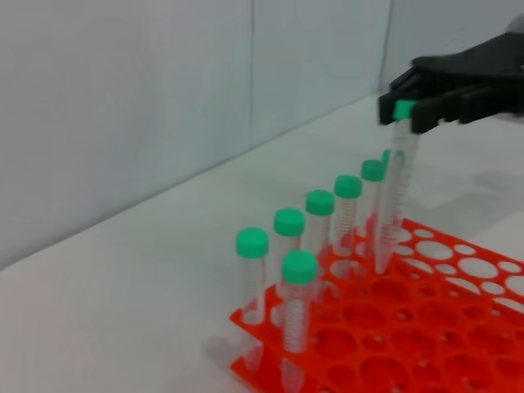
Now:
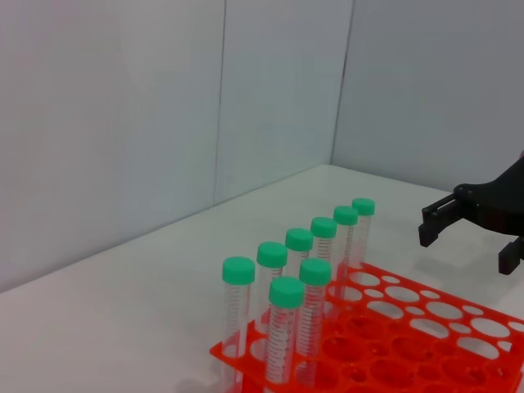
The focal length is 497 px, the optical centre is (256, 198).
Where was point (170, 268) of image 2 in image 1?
[202, 220]
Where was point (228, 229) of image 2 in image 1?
[262, 176]
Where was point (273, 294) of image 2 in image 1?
[284, 270]
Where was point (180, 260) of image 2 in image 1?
[212, 211]
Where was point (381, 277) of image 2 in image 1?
[414, 233]
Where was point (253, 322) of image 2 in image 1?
[273, 286]
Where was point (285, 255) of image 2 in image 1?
[302, 224]
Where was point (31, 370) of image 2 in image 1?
[68, 327]
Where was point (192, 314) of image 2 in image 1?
[222, 269]
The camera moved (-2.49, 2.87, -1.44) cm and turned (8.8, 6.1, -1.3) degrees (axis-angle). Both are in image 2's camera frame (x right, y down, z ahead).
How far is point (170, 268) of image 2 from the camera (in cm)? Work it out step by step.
Same point in image 1: (202, 220)
Lens distortion: small
With the camera's turn undone = (202, 220) rotated by (-8.8, -6.1, 1.3) degrees = (145, 297)
Shift in y = 297 - 268 = 29 px
Pixels from centre = 297 - 198 = 99 px
Depth = (focal length × move down - pixels from centre × move ahead) / shift = (497 × 2.87 - 99 × (-1.44)) / 29 = (1426.39 - (-142.56)) / 29 = 1568.95 / 29 = 54.1 cm
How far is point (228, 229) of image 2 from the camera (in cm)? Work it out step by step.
Same point in image 1: (262, 176)
Lens distortion: small
With the camera's turn undone = (262, 176) rotated by (-8.8, -6.1, 1.3) degrees = (208, 252)
Shift in y = 252 - 229 = 23 px
Pixels from centre = 252 - 198 = 54 px
Depth = (focal length × move down - pixels from centre × move ahead) / shift = (497 × 2.87 - 54 × (-1.44)) / 23 = (1426.39 - (-77.76)) / 23 = 1504.15 / 23 = 65.4 cm
